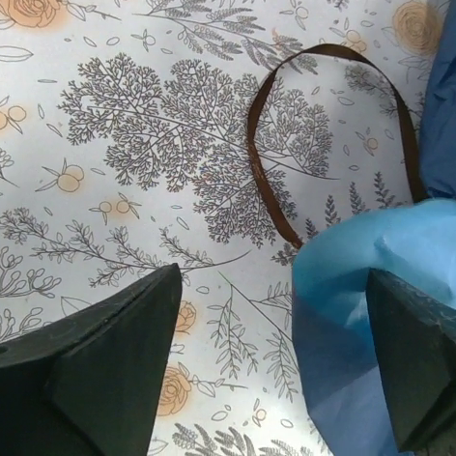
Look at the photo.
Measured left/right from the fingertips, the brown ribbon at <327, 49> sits 32 millimeters to the right.
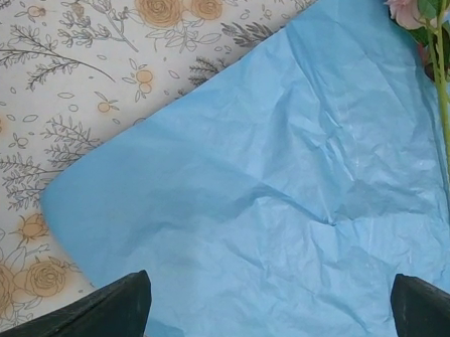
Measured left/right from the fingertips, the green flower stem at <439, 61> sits 158 millimeters to the right.
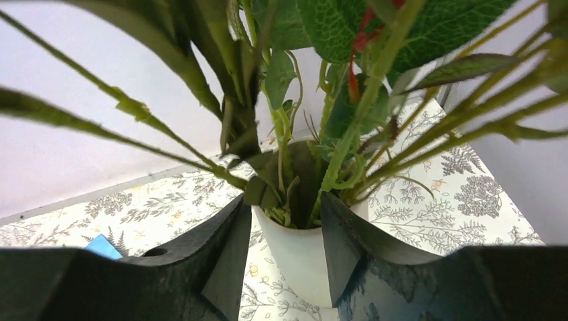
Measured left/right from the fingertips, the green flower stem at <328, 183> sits 22 millimeters to the right.
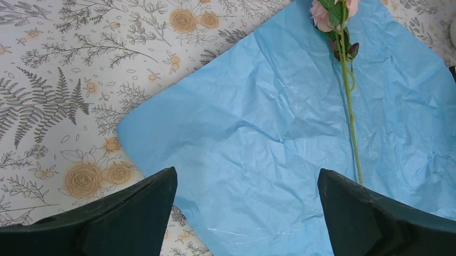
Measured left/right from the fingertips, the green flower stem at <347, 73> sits 171 millimeters to the right.
